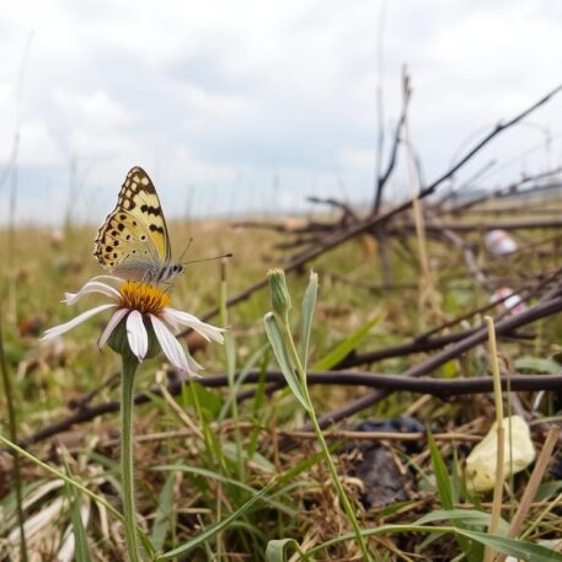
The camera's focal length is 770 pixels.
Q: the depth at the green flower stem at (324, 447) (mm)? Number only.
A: 358
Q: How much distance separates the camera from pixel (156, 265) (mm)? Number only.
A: 429
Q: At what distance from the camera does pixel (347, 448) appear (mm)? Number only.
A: 584
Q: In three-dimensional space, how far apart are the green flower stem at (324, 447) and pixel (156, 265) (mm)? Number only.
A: 138
